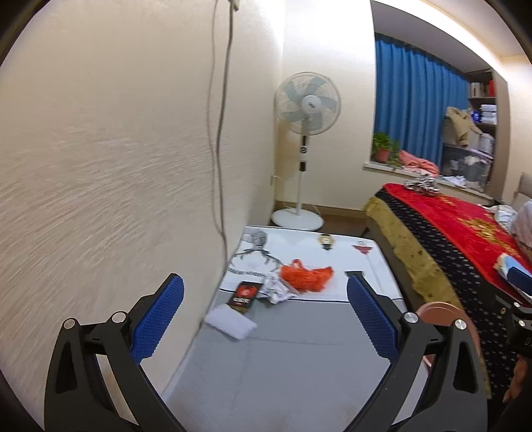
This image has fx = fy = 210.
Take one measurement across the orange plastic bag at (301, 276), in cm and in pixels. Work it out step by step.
True span: about 12.6 cm
Endpoints: (279, 271), (328, 282)
Span in the image = sqrt((328 - 279)^2 + (282 - 271)^2) = 50 px
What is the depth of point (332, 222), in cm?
161.3
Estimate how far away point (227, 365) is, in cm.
28.3
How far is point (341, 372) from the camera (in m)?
0.27
